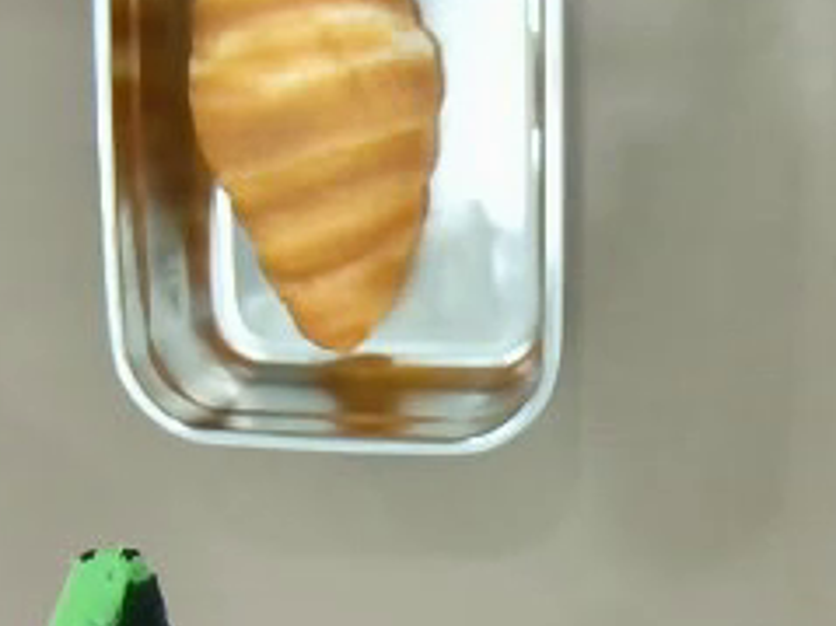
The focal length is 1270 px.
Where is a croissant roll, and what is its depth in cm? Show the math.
Position in the image: (316, 71)
Edges: (190, 101), (438, 101)
Span in the image = 438 − 190 = 248 px
Physical span ≈ 7.0 cm
Depth = focal length × physical span / span in the image = 1270 × 7.0 / 248 = 35.8 cm
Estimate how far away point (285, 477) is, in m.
0.406
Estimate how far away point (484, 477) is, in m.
0.398
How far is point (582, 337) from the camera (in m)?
0.387
